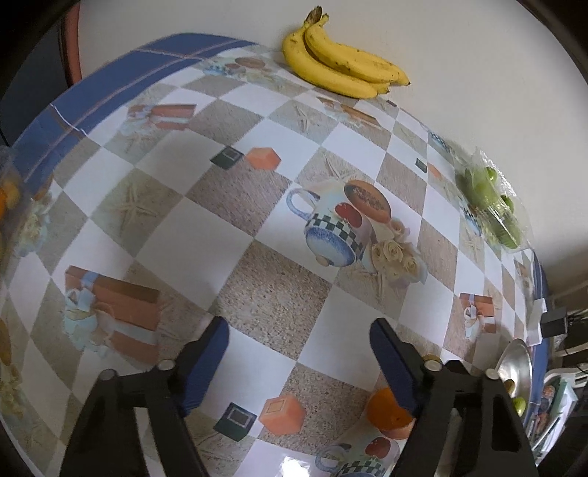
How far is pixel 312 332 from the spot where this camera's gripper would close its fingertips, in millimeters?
27

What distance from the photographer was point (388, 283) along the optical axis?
0.179 m

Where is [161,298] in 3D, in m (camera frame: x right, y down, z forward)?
(-0.090, 0.027, 0.128)

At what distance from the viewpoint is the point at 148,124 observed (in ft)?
0.549

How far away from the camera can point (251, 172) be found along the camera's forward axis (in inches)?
7.00

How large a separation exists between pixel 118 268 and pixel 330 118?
0.884 feet

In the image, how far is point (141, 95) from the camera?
0.179 meters

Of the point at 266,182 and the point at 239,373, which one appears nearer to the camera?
the point at 239,373

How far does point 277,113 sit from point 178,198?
0.483 ft

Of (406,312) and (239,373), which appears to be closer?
(239,373)

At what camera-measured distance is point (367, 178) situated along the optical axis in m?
0.214

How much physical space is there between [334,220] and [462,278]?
173 millimetres

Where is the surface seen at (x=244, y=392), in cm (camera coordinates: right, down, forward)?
(-3.4, 8.6, 12.2)

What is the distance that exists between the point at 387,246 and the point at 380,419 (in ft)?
0.469

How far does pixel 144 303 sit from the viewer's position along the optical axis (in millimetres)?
122

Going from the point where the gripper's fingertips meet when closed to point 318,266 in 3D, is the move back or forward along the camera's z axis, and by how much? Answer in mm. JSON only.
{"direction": "forward", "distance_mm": 36}

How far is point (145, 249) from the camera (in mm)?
134

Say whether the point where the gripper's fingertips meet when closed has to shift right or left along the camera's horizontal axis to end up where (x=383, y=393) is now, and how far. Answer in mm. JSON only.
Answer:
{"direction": "right", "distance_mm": 58}

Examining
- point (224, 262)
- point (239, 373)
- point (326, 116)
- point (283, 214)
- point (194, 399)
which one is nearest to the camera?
point (194, 399)

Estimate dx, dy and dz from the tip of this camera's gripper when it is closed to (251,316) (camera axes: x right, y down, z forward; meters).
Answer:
(-0.030, 0.003, 0.011)

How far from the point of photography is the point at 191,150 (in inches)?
6.69

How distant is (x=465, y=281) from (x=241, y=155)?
0.277 m

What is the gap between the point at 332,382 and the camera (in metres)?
0.140

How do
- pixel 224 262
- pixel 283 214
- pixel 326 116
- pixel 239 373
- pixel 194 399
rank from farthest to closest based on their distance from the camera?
pixel 326 116 → pixel 283 214 → pixel 224 262 → pixel 239 373 → pixel 194 399

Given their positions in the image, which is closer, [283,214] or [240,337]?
[240,337]

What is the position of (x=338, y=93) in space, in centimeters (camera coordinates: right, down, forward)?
(6.3, -25.3, 27.6)

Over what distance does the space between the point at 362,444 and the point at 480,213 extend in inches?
14.53
